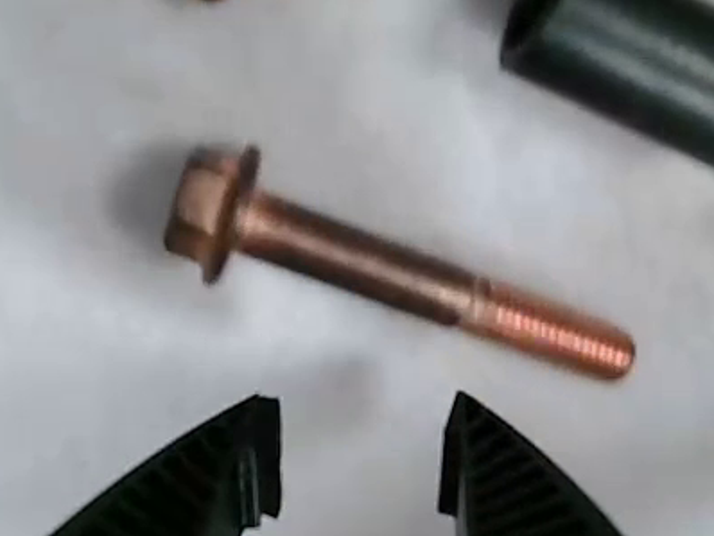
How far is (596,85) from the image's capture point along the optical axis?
103 mm

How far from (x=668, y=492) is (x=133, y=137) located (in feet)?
0.373

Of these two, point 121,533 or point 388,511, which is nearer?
point 121,533

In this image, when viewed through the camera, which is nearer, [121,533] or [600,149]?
[121,533]

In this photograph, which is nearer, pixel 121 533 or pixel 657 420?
pixel 121 533

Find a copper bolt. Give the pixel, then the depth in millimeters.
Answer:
[391,264], 124 millimeters

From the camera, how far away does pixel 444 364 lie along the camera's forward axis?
141 mm

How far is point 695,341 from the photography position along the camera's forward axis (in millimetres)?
140

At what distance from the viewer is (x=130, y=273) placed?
13.3 centimetres

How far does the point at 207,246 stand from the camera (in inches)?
4.56

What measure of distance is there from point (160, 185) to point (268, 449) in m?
0.045

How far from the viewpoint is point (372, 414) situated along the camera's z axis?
0.473ft

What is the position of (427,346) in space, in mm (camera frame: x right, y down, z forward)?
(12, 14, 139)

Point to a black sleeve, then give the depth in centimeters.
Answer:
[653, 49], 10.2 centimeters

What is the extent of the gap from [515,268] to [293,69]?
0.157 feet

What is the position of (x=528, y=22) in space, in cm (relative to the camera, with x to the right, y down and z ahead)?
(2.2, -3.1, 10.7)

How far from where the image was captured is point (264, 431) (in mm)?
124

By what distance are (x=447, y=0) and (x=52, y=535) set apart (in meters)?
0.090

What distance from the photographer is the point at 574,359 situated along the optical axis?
0.439ft
